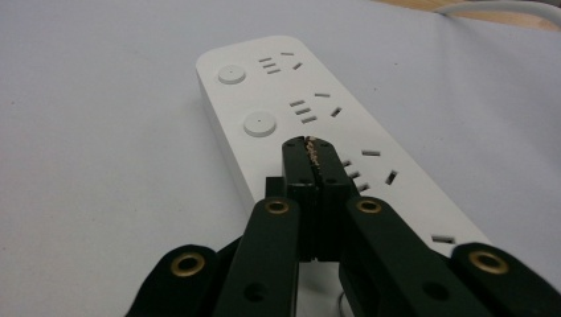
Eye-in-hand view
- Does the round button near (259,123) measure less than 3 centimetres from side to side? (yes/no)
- yes
